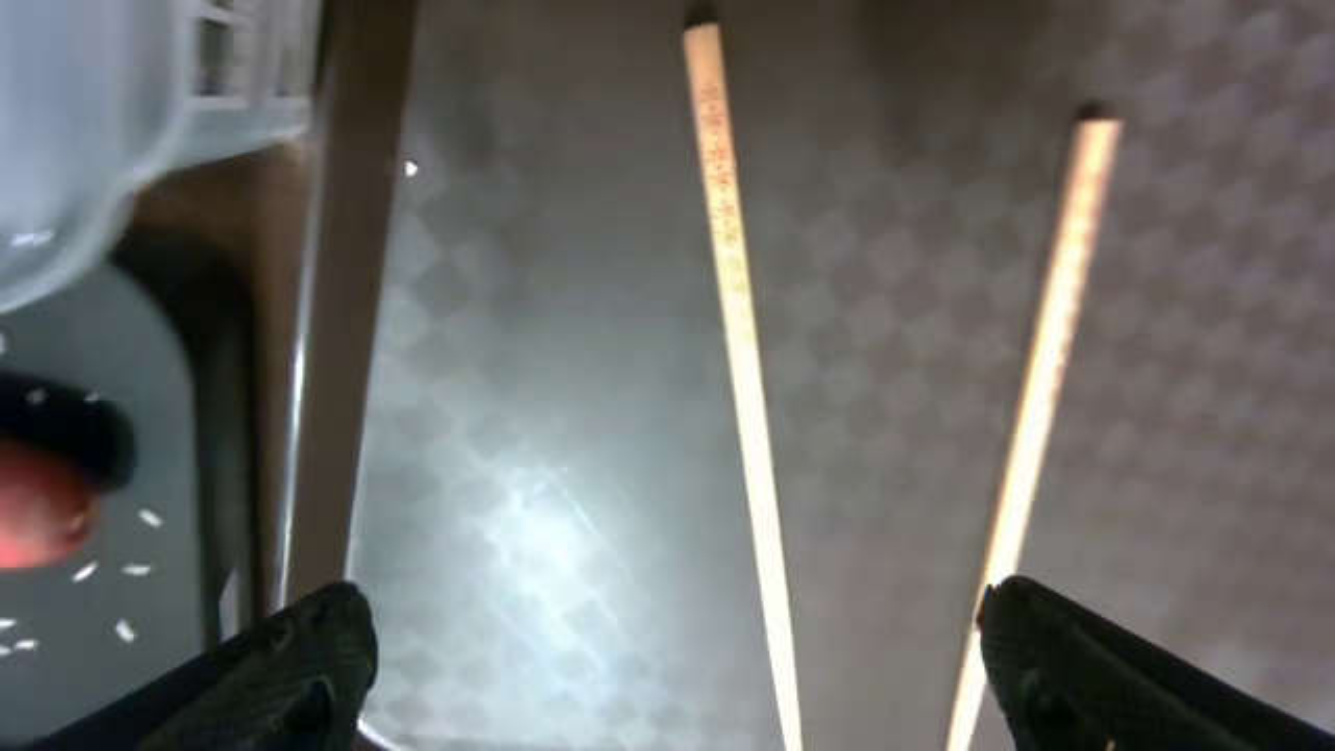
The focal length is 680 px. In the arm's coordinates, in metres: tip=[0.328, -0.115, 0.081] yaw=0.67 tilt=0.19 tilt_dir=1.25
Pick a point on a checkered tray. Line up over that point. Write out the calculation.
Checkered tray: pixel (522, 376)
Where the gripper would land: (618, 391)
Error right in the image ≈ -0.024 m
Error up in the image ≈ 0.005 m
Image right, in the arm's axes = (cos(yaw), sin(yaw)) = (cos(0.67), sin(0.67)) = (0.784, 0.621)
Image up, in the arm's axes = (-sin(yaw), cos(yaw)) = (-0.621, 0.784)
Move = error right × image right + error up × image up = -0.024 × (0.784, 0.621) + 0.005 × (-0.621, 0.784) = (-0.022, -0.011) m
Goal = tip + move = (0.328, -0.115) + (-0.022, -0.011) = (0.306, -0.126) m
Distance to move = √((-0.022)² + (-0.011)²) = 0.025 m
Lined up before moving (within 0.02 m)? 0.025 ≥ 0.02, so no
